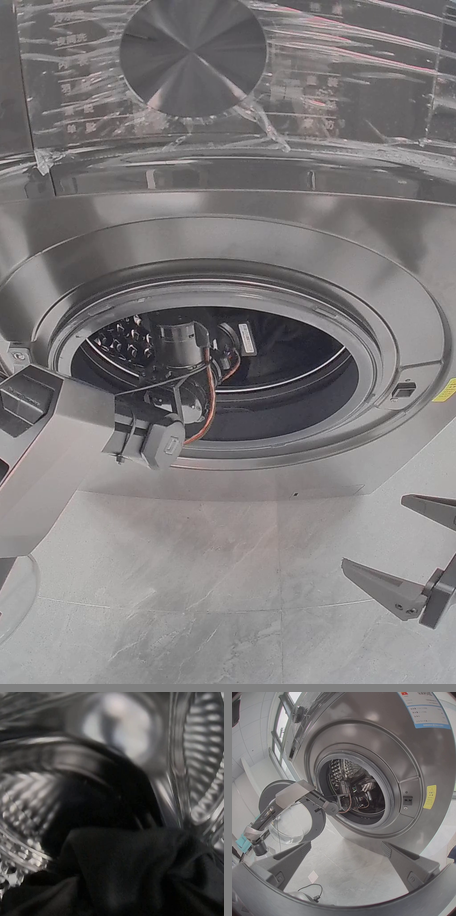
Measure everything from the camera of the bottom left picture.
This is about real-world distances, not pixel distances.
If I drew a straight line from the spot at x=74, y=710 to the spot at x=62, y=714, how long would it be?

0.5 inches

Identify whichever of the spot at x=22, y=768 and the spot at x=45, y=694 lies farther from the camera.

The spot at x=22, y=768

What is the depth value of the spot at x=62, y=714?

4.6 inches

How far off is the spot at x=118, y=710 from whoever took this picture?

4.7 inches

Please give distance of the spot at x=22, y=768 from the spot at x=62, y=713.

2.9 inches

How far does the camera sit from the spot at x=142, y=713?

4.8 inches

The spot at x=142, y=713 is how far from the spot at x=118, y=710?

1.0 inches

